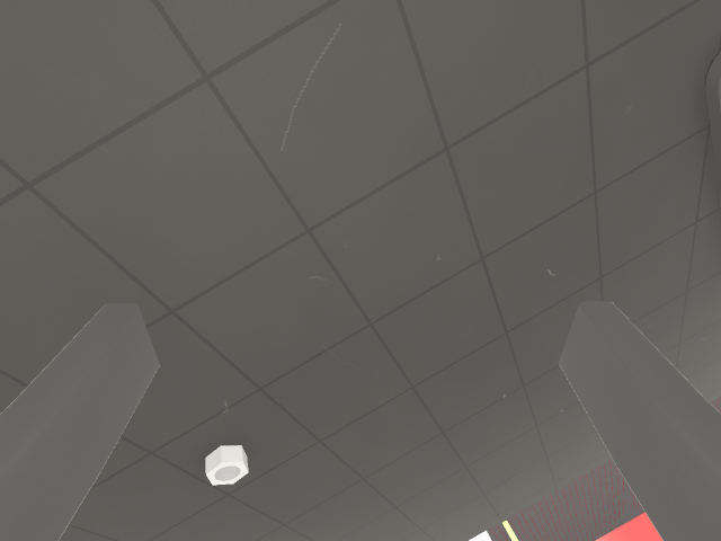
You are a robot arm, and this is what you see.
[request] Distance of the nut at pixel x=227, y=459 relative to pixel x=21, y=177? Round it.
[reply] About 13 centimetres.
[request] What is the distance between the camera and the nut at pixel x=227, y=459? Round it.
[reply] About 18 centimetres.
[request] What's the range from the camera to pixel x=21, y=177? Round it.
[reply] About 10 centimetres.
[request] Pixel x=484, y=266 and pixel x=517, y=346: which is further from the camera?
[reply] Pixel x=517, y=346.
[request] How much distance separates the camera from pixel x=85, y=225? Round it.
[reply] About 12 centimetres.
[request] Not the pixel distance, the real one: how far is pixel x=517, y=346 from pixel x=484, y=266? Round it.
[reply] About 6 centimetres.
